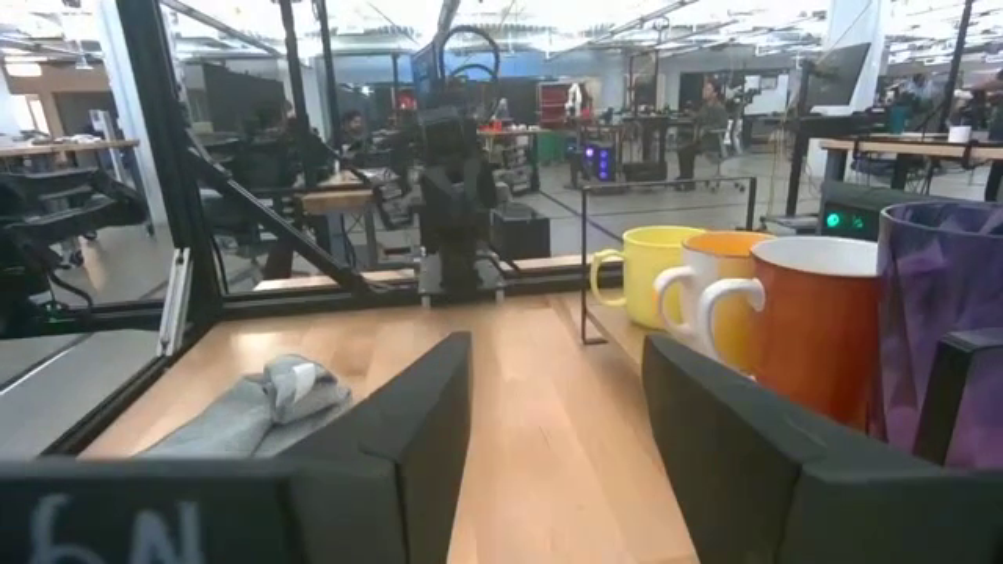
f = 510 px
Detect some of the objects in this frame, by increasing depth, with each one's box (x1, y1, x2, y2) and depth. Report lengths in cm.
- purple plastic cup: [868, 202, 1003, 468]; 23.4 cm
- orange mug: [696, 237, 879, 429]; 30.8 cm
- yellow mug: [654, 232, 774, 373]; 39.6 cm
- yellow mug: [591, 226, 704, 329]; 47.9 cm
- black monitor: [185, 63, 285, 135]; 290.7 cm
- black monitor: [807, 42, 870, 108]; 322.8 cm

